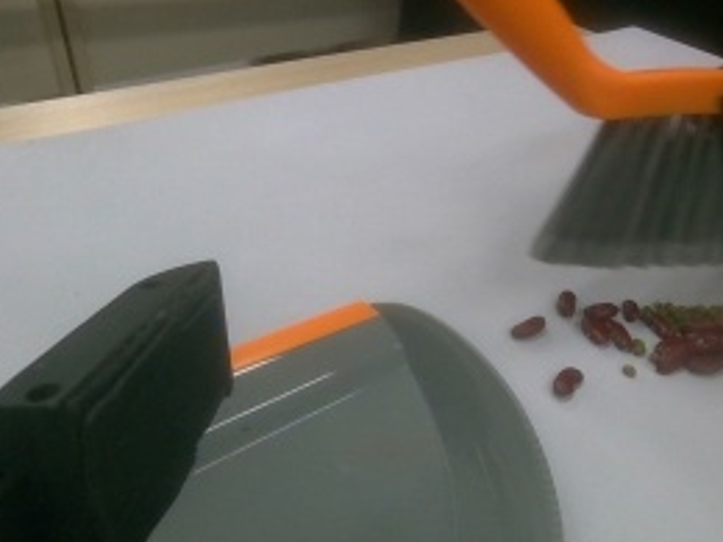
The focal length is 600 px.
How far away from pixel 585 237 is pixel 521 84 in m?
0.283

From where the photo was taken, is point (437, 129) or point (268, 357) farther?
point (437, 129)

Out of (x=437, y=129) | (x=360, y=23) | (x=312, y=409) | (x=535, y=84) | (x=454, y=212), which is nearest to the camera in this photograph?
(x=312, y=409)

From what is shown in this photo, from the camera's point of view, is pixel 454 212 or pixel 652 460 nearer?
pixel 652 460

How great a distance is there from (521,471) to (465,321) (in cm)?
7.8

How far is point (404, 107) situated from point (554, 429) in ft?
0.895

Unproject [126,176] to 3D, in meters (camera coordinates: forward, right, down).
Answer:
(0.325, -0.120, -0.049)

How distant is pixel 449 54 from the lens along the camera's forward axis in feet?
1.877

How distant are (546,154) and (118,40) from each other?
1.286 meters

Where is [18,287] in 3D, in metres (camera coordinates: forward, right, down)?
(0.254, -0.134, 0.006)

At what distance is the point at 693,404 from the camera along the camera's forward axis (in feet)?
0.712

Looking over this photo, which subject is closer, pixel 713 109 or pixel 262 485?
pixel 262 485

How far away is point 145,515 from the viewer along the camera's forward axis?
0.073 meters

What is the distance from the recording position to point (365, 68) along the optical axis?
525 millimetres

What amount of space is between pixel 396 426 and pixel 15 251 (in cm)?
18.2

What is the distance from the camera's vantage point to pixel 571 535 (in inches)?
6.99

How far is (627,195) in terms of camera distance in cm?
22.2

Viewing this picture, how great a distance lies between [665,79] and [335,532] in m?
0.188

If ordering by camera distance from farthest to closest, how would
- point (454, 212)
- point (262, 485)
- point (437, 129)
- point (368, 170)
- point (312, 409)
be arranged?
point (437, 129), point (368, 170), point (454, 212), point (312, 409), point (262, 485)

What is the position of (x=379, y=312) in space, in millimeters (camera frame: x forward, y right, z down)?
(239, 8, 16)

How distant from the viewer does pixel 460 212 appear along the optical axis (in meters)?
0.313

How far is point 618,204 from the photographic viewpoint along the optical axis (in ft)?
0.732

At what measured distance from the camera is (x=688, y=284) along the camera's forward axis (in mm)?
273
